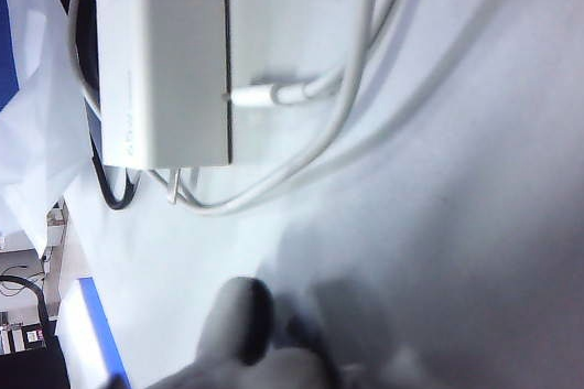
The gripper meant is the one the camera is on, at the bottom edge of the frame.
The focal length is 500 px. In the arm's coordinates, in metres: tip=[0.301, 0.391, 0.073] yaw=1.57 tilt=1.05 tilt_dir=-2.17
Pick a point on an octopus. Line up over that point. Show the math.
Octopus: at (273, 387)
Where the gripper would land: (382, 337)
Error right in the picture ≈ -0.006 m
Error up in the picture ≈ -0.008 m
Picture right, in the arm's axes = (cos(yaw), sin(yaw)) = (cos(1.57), sin(1.57)) = (0.001, 1.000)
Picture up, in the arm's axes = (-sin(yaw), cos(yaw)) = (-1.000, 0.001)
Move = error right * picture right + error up * picture up = -0.006 * (0.001, 1.000) + (-0.008) * (-1.000, 0.001) = (0.008, -0.006) m
Target = tip + move = (0.301, 0.391) + (0.008, -0.006) = (0.309, 0.385) m
Length of the move = sqrt(0.008^2 + (-0.006)^2) = 0.010 m
Lined up already (within 0.02 m)? 0.010 < 0.02, so yes
